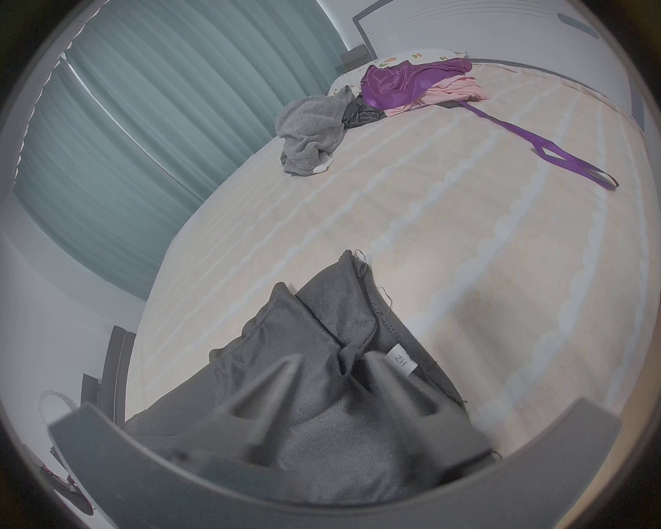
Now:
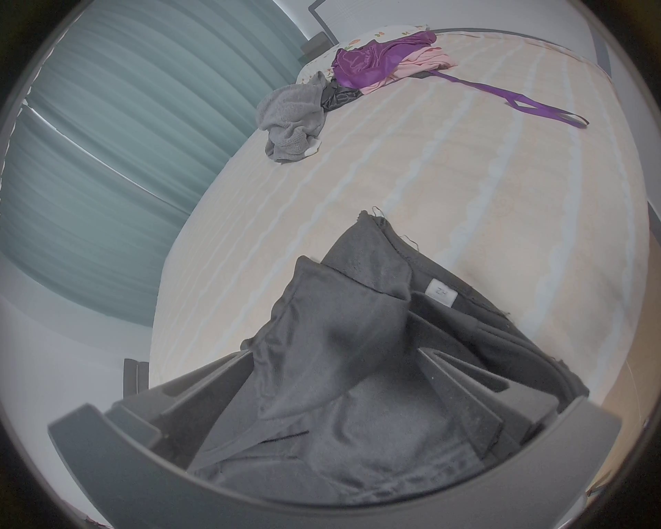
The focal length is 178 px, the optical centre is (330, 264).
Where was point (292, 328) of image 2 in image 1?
[257, 351]
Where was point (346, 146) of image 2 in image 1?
[354, 171]
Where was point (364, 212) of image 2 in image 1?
[348, 251]
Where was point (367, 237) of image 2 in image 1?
[342, 282]
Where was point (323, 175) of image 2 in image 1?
[324, 198]
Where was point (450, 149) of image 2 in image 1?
[457, 195]
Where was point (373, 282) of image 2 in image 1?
[337, 330]
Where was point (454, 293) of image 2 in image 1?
[414, 365]
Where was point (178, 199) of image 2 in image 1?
[195, 184]
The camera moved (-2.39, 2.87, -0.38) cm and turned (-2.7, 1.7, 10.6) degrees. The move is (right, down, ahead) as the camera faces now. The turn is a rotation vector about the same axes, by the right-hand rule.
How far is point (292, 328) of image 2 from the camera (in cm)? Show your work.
In image 1: (257, 351)
Lens distortion: too large to triangulate
Depth ≈ 16.5 cm
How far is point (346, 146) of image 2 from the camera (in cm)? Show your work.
In image 1: (354, 171)
Lens distortion: too large to triangulate
Depth ≈ 24.9 cm
